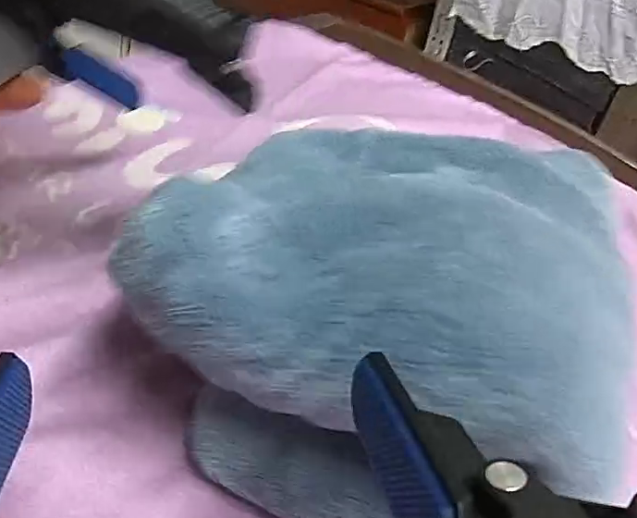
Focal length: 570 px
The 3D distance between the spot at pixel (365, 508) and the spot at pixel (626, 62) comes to 1084 millimeters.
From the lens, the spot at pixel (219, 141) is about 345 millimeters away.
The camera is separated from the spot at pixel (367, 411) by 109 millimeters.
